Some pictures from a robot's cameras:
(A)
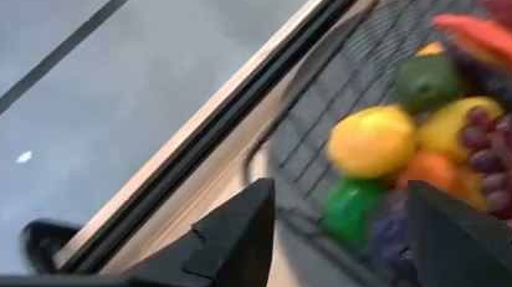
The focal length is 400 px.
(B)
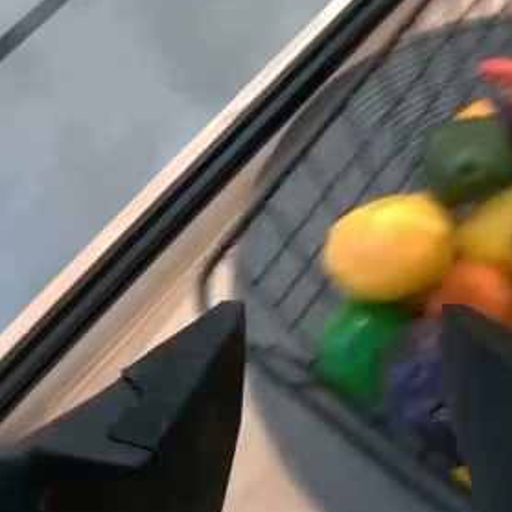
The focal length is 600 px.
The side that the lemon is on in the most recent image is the right.
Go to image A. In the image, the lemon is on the right.
